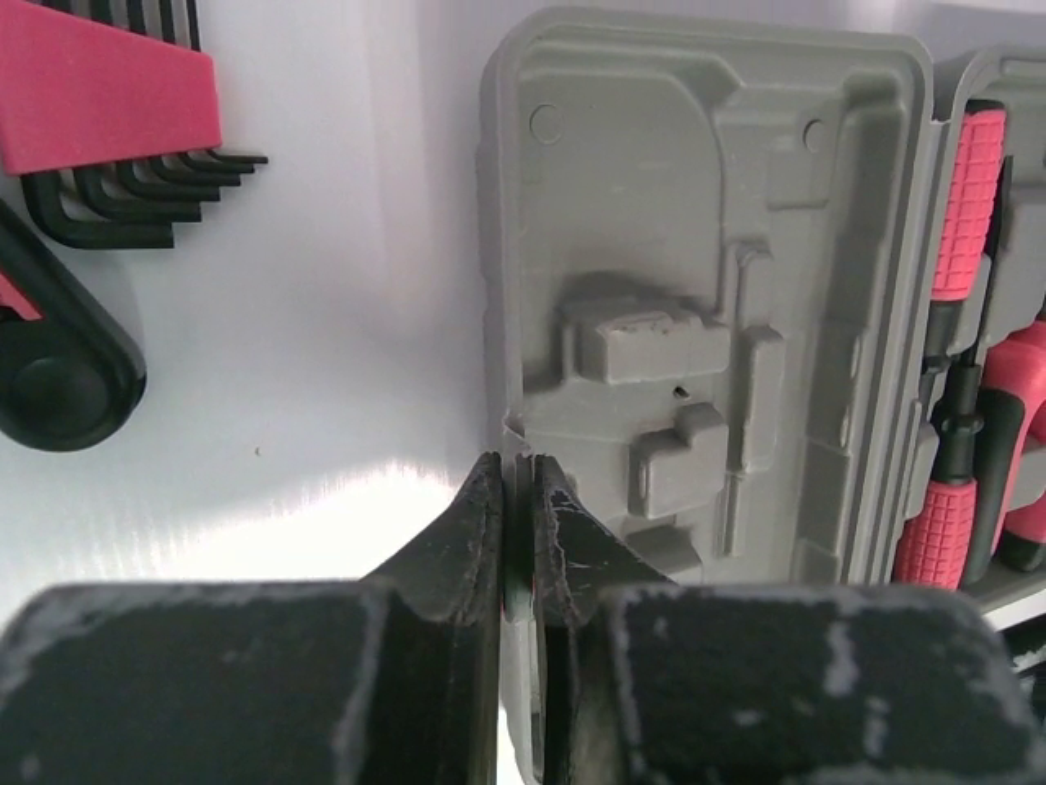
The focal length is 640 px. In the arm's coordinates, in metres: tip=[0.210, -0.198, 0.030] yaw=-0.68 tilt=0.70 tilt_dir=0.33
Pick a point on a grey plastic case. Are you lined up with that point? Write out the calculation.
Grey plastic case: pixel (713, 197)
Spot straight below the gripper: (488, 444)
Offset right in the image: about 0.060 m
Offset up in the image: about 0.061 m
Image right, in the arm's axes = (cos(yaw), sin(yaw)) = (cos(-0.68), sin(-0.68)) = (0.778, -0.629)
Image up, in the arm's axes = (-sin(yaw), cos(yaw)) = (0.629, 0.778)
Move = offset right * image right + offset up * image up = 0.060 * (0.778, -0.629) + 0.061 * (0.629, 0.778) = (0.085, 0.010) m
New position = tip + move = (0.210, -0.198) + (0.085, 0.010) = (0.295, -0.188) m
Distance to move = sqrt(0.085^2 + 0.010^2) = 0.086 m
Lined up (within 0.02 m)? 0.086 >= 0.02, so no
